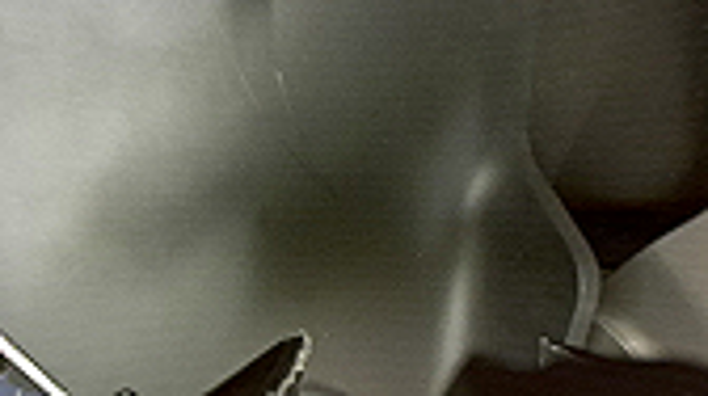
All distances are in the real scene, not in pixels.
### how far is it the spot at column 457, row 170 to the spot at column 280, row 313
~10.0 cm

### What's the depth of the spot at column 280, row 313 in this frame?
~15.8 cm

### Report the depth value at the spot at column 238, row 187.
~14.4 cm

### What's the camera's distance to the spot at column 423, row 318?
~17.7 cm

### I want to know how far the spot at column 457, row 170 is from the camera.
~17.1 cm

